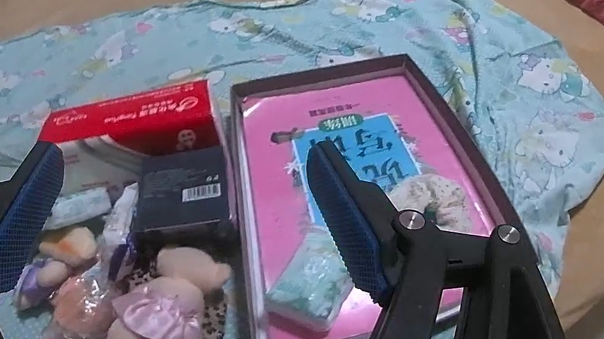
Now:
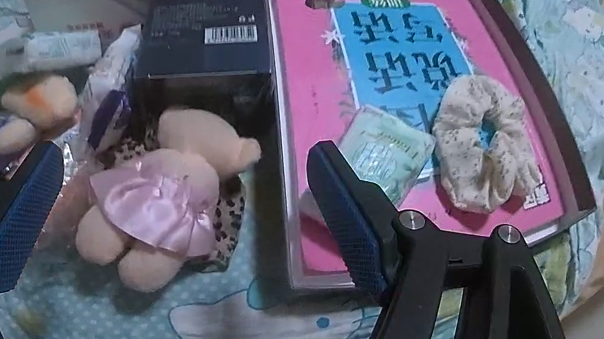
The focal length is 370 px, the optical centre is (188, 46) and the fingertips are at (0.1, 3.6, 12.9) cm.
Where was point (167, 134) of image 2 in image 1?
[163, 266]
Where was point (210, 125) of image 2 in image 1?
[192, 257]
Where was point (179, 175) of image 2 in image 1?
[172, 295]
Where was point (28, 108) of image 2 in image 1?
[61, 253]
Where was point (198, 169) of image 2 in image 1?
[185, 289]
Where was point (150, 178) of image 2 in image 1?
[153, 299]
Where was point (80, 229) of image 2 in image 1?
[109, 334]
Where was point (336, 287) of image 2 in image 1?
out of view
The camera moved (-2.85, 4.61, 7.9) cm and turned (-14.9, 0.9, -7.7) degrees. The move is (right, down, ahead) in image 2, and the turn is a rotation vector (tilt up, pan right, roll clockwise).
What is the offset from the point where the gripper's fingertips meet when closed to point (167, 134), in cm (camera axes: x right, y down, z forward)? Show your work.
Same point in image 1: (163, 266)
Lens distortion: too large to triangulate
Estimated depth ≈ 18.9 cm
Right of the camera = (x - centre x) × depth / focal length = (167 - 188) × 18.9 / 370 = -1.1 cm
Down from the camera = (y - centre y) × depth / focal length = (134 - 46) × 18.9 / 370 = 4.5 cm
Offset = (right, down, depth) - fingertips = (-1.1, 4.5, 18.9) - (0.1, 3.6, 12.9) = (-1.2, 0.9, 6.0) cm
Between the fingers? no
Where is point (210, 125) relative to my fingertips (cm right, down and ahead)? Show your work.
Same point in image 1: (192, 257)
Lens distortion: too large to triangulate
Estimated depth ≈ 18.9 cm
Right of the camera = (x - centre x) × depth / focal length = (210 - 188) × 18.9 / 370 = 1.1 cm
Down from the camera = (y - centre y) × depth / focal length = (125 - 46) × 18.9 / 370 = 4.0 cm
Offset = (right, down, depth) - fingertips = (1.1, 4.0, 18.9) - (0.1, 3.6, 12.9) = (1.0, 0.4, 6.0) cm
Between the fingers? no
